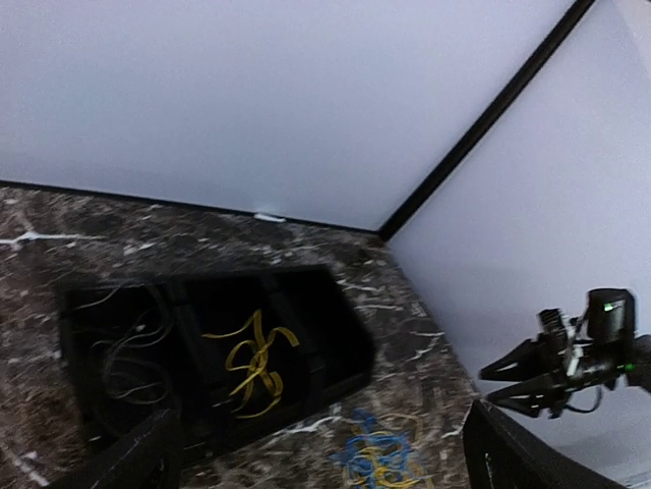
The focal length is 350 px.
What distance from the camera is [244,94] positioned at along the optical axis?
469 millimetres

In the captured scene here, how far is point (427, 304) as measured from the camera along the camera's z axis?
33.46 inches

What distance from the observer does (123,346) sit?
0.315 m

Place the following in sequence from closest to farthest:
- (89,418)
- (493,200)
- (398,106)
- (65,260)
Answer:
(89,418) < (65,260) < (398,106) < (493,200)

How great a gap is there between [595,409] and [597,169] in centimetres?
49.9

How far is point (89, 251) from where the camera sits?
374 millimetres

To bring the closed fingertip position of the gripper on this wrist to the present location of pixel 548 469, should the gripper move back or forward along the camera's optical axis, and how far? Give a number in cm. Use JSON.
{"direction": "back", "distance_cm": 4.1}

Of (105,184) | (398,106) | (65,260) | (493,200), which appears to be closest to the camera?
(65,260)

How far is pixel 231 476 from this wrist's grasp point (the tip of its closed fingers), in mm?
284

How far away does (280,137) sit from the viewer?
22.07 inches

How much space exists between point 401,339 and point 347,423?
245 millimetres

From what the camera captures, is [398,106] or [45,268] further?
[398,106]

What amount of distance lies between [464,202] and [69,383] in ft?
2.746

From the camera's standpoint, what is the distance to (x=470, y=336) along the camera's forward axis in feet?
2.472

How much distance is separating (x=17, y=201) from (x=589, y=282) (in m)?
0.988

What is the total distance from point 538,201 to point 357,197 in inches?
16.29

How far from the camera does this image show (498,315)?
0.709 m

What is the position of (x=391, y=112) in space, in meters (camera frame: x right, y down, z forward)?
(0.141, -0.252, 0.621)

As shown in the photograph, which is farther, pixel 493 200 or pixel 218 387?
pixel 493 200

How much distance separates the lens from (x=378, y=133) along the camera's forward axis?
65.2 centimetres

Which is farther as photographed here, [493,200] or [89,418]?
[493,200]

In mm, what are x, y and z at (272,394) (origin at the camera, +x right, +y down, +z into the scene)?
(-53, 175, 385)

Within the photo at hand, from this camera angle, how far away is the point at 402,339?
63.4 centimetres

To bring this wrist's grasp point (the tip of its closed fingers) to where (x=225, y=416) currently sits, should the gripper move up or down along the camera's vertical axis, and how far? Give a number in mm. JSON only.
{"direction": "down", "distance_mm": 95}

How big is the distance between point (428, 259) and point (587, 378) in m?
0.563

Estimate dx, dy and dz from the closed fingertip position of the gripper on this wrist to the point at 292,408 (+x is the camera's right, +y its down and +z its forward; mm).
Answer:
(-29, 120, 256)

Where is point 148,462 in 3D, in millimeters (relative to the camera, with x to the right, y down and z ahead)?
(-42, 54, 69)
